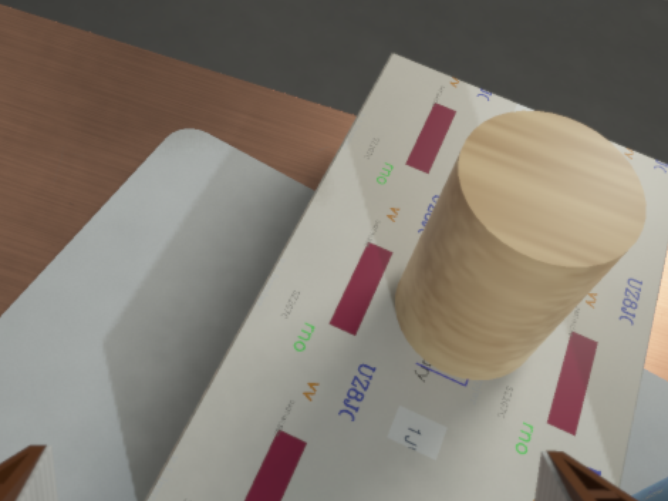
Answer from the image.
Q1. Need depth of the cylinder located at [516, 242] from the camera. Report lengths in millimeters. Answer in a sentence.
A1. In camera coordinates, the cylinder located at [516, 242] has a depth of 160 millimeters.

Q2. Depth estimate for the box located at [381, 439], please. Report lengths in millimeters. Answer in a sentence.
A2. The box located at [381, 439] sits 197 millimeters from the camera.

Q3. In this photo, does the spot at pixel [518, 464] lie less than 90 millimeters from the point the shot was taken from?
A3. No

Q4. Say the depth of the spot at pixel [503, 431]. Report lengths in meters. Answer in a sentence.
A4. Looking through the camera, the spot at pixel [503, 431] is about 0.204 meters away.

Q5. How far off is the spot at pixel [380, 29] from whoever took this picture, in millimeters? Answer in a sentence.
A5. Measured from the camera, the spot at pixel [380, 29] is 1422 millimeters away.

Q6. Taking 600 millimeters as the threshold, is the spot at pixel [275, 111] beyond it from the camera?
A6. No

